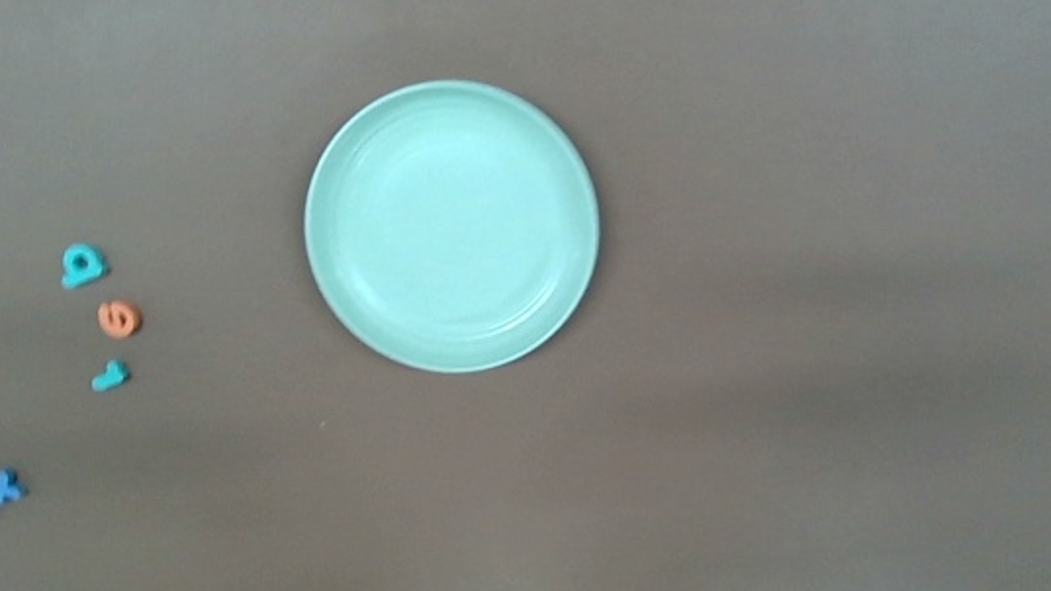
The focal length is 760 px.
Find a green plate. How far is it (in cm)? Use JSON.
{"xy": [449, 210], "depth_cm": 53.0}
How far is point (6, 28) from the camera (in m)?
0.498
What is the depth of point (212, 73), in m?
0.507
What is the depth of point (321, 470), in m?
0.600
